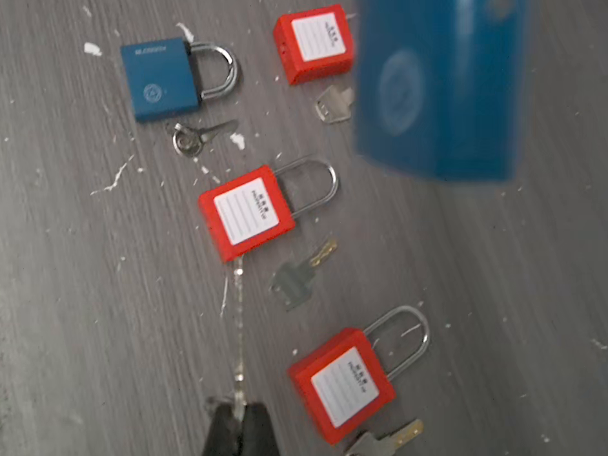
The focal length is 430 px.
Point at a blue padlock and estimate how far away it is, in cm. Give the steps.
Position in the image: (166, 93)
Opposite edges: (174, 38), (190, 110)
Span in pixels = √((190 - 174)² + (110 - 38)²) = 74 px
Real span ≈ 4.4 cm
Distance from the camera = focal length · real span / span in pixels = 430 · 4.4 / 74 = 25.6 cm
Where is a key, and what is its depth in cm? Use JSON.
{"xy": [368, 454], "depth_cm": 24.6}
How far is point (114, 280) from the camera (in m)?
0.246
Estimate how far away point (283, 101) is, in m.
0.289
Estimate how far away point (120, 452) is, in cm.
22.7
